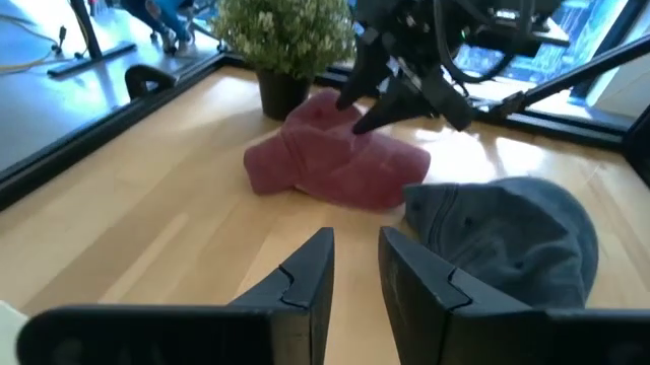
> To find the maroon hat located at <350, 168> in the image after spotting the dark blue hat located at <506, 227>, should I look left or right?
Left.
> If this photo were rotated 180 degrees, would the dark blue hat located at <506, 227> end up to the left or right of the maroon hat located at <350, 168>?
Left.
